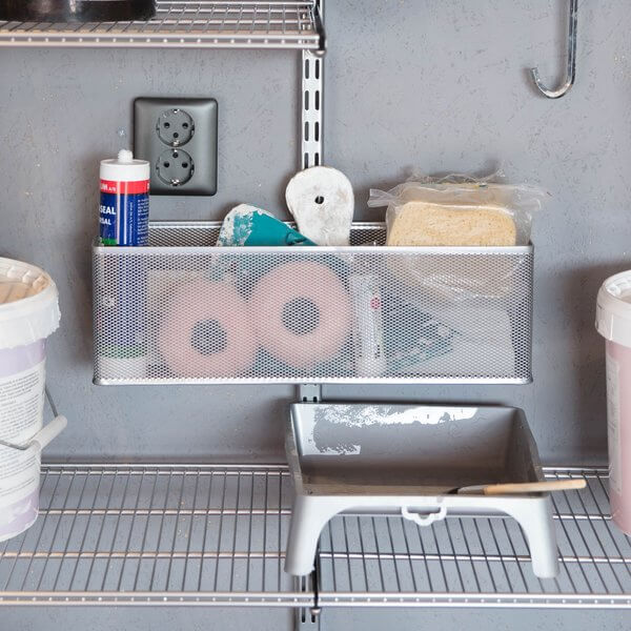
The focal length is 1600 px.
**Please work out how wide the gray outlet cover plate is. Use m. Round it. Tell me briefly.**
Looks like 0.1 metres.

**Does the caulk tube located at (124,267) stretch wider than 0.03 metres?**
Yes.

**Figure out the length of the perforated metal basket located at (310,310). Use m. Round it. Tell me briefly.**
close to 0.4 metres

